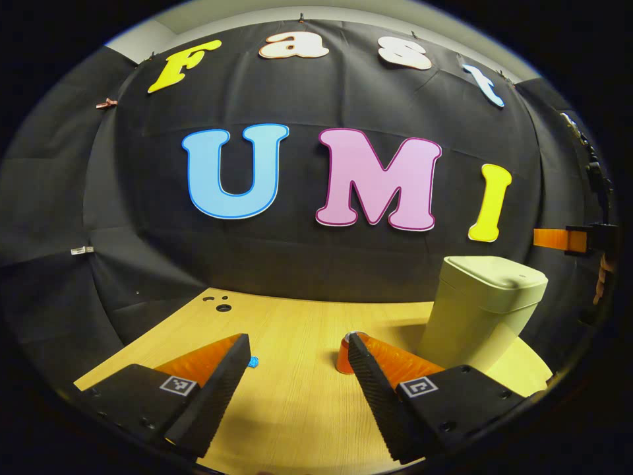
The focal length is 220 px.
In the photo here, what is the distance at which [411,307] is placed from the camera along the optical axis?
27.61 inches

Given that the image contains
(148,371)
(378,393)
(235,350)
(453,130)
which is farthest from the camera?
(453,130)

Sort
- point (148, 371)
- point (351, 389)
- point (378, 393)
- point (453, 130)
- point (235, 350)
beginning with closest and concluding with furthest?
point (148, 371), point (378, 393), point (235, 350), point (351, 389), point (453, 130)

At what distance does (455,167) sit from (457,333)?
501 mm

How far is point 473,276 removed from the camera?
0.879 ft

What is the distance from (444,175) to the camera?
0.513 meters

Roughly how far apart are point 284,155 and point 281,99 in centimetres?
21.1

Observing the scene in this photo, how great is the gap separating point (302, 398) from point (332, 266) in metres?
0.441

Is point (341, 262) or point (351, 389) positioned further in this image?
point (341, 262)

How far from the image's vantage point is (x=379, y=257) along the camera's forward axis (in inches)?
24.55

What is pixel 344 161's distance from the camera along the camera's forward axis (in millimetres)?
540

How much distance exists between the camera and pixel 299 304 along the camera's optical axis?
70.9 centimetres

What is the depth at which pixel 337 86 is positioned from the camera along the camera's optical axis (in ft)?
1.572

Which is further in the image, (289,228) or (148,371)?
(289,228)

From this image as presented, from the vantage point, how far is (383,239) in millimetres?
598

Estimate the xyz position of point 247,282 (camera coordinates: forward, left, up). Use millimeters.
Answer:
(697, 240, -180)

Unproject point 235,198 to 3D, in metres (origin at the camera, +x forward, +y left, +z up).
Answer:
(0.572, 0.232, 0.132)

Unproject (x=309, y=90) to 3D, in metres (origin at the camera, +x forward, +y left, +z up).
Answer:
(0.486, 0.007, 0.496)

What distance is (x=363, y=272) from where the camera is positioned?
2.141 ft

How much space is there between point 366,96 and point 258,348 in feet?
2.785

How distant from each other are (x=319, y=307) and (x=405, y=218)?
1.423 feet

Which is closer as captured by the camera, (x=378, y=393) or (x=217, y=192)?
(x=378, y=393)

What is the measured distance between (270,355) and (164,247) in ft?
1.849
